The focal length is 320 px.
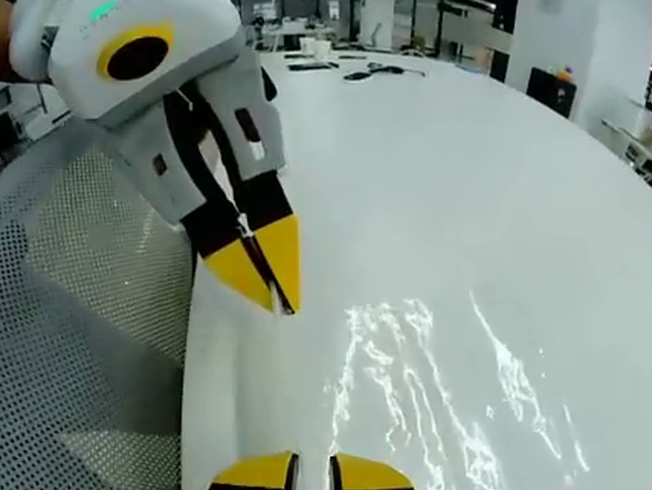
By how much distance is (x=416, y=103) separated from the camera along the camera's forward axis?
66.6 centimetres

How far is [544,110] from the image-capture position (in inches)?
37.55

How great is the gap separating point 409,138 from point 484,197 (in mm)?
175

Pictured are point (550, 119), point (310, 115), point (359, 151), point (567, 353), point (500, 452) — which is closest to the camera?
point (500, 452)

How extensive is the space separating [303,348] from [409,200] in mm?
212

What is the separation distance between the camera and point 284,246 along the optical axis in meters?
0.154

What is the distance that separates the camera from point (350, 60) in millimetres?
1119

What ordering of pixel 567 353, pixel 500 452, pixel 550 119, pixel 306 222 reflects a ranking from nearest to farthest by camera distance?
pixel 500 452, pixel 567 353, pixel 306 222, pixel 550 119

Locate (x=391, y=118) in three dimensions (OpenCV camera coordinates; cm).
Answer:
(12.2, -23.9, 56.0)

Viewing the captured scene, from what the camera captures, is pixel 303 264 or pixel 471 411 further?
pixel 303 264

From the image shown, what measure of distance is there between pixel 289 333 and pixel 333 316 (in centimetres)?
3.4

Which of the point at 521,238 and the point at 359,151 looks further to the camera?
the point at 359,151

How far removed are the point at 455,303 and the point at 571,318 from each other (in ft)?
0.420

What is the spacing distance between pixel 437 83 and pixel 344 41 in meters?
4.885

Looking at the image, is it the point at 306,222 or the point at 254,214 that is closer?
the point at 254,214

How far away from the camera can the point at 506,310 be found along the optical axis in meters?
0.234

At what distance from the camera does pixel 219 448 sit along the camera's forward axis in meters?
0.146

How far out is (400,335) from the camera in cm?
21.2

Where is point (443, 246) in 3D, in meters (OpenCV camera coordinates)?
(0.110, -0.001, 0.288)

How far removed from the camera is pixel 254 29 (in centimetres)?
422.6

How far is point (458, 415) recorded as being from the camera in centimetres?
16.7

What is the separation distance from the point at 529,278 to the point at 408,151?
25.3 cm

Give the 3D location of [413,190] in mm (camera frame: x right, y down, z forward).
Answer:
(100, -66, 361)
